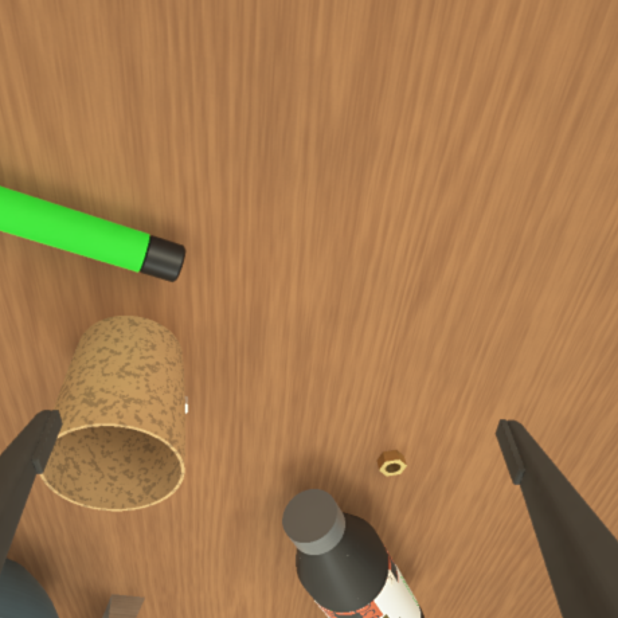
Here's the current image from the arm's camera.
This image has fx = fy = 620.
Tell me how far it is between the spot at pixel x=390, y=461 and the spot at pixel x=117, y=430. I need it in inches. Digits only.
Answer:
5.6
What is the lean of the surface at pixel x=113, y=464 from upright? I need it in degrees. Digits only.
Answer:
2
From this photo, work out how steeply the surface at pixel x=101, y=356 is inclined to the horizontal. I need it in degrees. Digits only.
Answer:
86
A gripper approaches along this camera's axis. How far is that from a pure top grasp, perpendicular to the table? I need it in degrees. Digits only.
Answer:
40
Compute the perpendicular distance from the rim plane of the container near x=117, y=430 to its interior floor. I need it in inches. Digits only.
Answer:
2.3
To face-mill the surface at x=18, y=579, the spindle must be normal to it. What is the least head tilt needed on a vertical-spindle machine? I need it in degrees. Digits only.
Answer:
54
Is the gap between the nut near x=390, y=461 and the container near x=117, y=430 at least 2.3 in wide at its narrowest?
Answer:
Yes.
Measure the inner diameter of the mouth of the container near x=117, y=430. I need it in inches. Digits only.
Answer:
1.9
